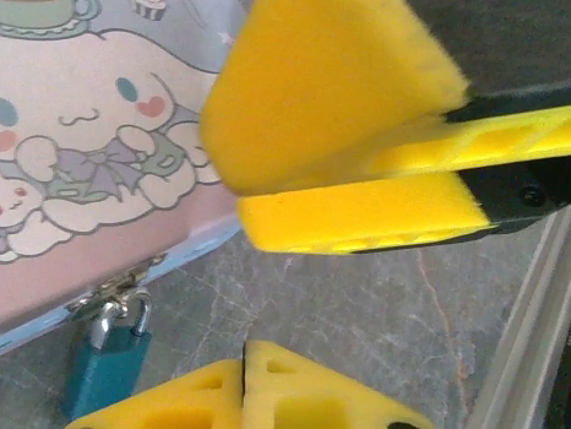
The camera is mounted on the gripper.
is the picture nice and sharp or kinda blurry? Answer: it's a bit soft and grainy, with some blur on the upper yellow finger, but still easy to make out.
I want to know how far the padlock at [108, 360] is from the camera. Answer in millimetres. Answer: Estimated at 150 millimetres.
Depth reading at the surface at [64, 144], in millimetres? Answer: I'd say 113 millimetres.
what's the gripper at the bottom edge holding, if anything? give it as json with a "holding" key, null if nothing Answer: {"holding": null}
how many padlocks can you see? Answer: just one
